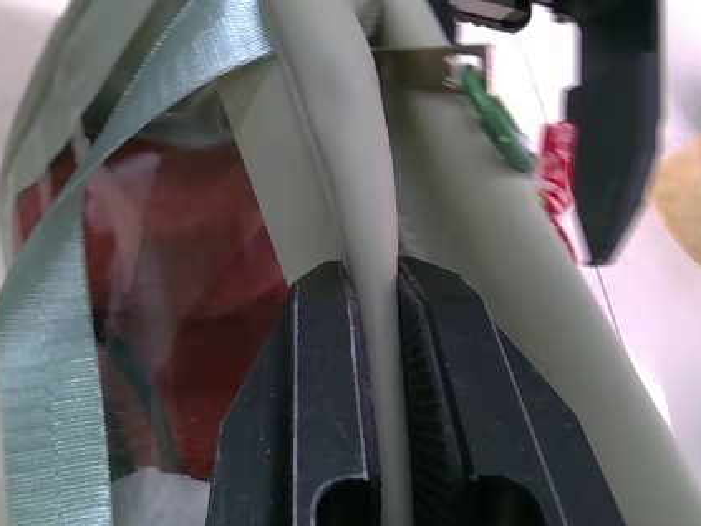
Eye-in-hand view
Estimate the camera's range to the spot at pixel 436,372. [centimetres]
7.0
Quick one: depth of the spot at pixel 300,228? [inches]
3.9
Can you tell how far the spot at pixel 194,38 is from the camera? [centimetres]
10.8
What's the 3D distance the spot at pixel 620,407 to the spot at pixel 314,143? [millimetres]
56
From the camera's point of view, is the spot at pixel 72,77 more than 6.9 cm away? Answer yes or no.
yes
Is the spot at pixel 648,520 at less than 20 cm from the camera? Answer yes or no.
yes
